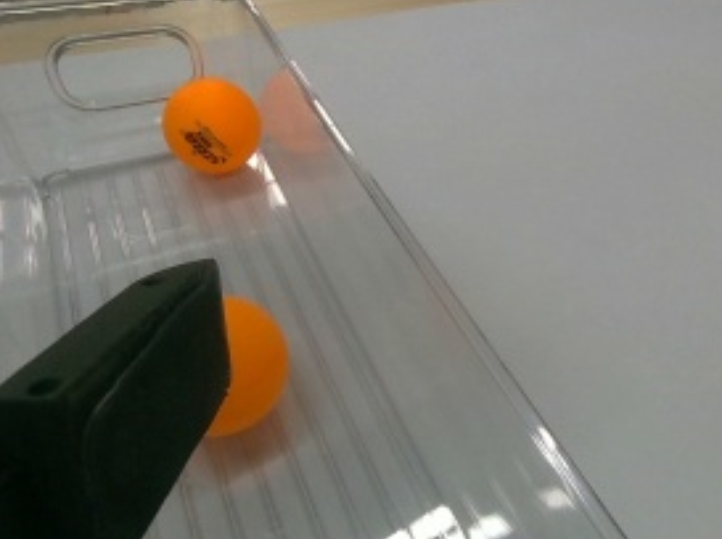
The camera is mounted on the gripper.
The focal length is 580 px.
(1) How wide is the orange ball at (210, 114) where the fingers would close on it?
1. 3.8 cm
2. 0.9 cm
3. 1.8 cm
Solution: 1
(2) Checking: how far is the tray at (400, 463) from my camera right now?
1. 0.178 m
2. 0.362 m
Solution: 1
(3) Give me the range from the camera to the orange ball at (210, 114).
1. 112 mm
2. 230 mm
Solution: 2
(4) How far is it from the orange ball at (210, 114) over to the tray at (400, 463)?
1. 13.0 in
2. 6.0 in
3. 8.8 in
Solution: 2
